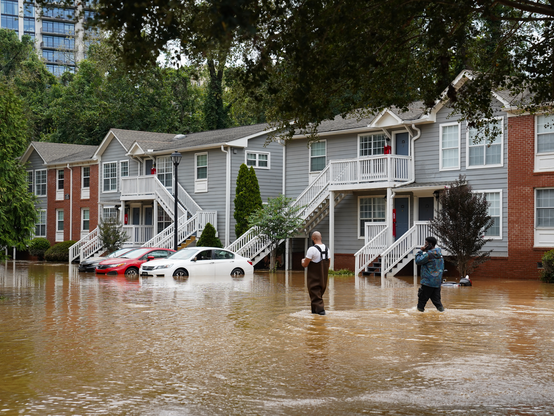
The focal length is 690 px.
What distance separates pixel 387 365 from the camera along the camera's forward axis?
9.07 meters

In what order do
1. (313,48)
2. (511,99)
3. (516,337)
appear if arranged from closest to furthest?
1. (313,48)
2. (516,337)
3. (511,99)

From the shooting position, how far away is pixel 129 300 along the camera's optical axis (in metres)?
17.8

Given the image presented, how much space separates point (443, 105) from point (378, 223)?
6324 mm

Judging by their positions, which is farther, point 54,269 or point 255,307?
point 54,269

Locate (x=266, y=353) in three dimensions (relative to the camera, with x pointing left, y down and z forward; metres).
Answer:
(0.15, 2.10, 10.03)

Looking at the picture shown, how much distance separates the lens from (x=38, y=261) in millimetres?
45434

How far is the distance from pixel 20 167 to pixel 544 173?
18.4 meters

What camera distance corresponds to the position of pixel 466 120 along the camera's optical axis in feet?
86.6

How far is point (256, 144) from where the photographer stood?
37598mm

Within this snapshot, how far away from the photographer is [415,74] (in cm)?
1215

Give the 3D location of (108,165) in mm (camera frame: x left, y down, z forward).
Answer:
(11057, -2794, 45573)

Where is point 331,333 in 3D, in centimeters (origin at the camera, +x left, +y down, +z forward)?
(-94, 215, 1190)

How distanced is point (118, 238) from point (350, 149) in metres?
14.1

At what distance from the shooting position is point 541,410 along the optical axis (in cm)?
685

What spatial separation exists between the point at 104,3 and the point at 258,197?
93.5 ft

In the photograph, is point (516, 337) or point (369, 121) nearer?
point (516, 337)

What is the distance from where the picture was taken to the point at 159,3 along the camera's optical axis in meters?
6.57

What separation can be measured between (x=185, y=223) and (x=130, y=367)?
2766 cm

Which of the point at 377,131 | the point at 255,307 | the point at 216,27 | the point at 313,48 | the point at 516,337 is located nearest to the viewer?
the point at 216,27

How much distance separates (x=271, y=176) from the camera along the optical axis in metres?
38.0

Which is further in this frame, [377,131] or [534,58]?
[377,131]

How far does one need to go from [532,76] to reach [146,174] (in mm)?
32889
